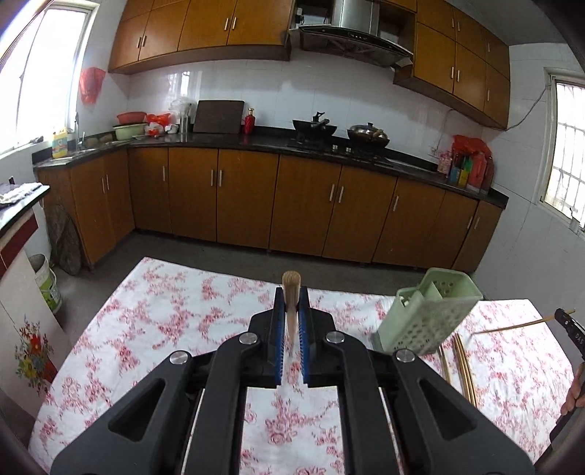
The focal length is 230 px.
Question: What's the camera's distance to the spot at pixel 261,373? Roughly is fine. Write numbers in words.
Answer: Six centimetres.

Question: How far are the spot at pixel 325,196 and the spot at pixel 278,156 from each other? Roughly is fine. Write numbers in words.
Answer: Thirty-eight centimetres.

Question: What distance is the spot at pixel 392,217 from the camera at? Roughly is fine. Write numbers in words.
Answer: One hundred forty-one centimetres.

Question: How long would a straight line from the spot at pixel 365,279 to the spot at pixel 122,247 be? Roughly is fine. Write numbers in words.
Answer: One hundred eighty-two centimetres.

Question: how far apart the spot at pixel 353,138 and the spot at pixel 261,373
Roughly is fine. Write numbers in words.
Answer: One hundred sixty-one centimetres.

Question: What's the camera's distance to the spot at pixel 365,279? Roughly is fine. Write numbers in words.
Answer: One hundred fifty-one centimetres.

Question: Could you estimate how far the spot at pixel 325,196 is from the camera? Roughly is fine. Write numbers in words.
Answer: One hundred thirty-seven centimetres.

